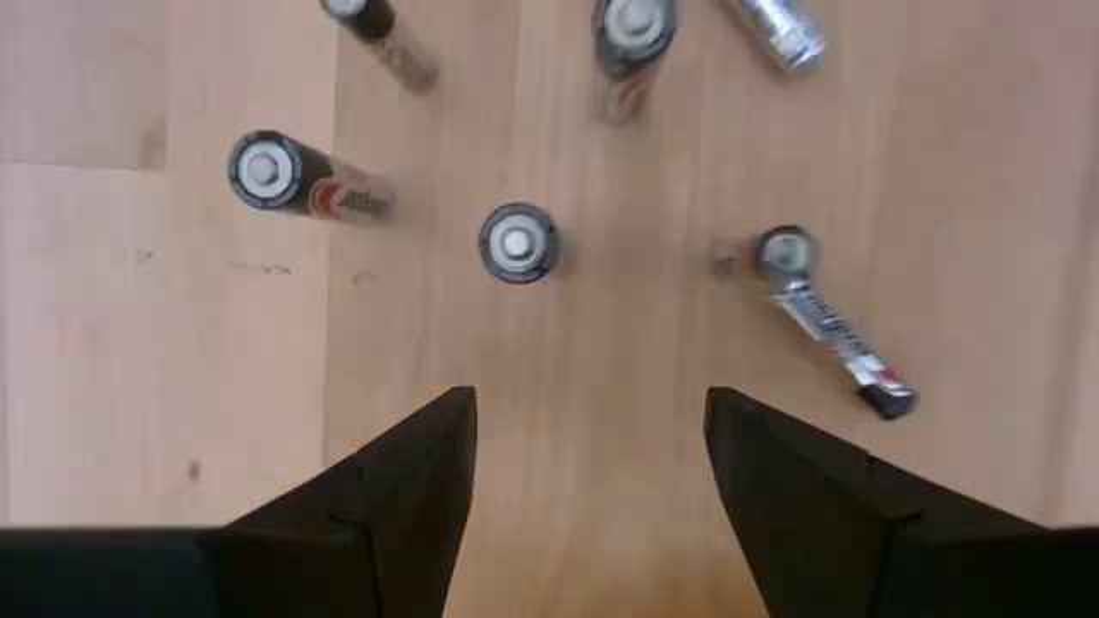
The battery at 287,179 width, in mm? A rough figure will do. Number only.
13

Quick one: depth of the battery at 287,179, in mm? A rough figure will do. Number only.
99

